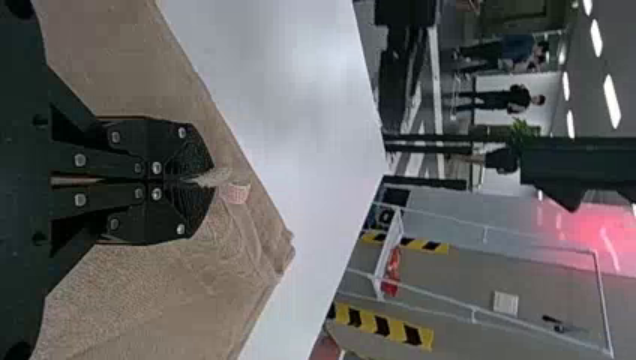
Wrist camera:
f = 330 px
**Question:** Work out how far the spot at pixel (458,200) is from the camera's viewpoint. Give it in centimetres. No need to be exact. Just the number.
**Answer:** 266

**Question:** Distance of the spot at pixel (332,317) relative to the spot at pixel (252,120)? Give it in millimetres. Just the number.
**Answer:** 2069

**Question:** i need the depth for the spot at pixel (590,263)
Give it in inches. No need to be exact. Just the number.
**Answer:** 78

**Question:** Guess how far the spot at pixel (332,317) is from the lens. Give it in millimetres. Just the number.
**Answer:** 2175

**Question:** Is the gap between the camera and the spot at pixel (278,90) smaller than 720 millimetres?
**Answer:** yep

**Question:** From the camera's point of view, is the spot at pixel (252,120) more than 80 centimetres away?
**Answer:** nope

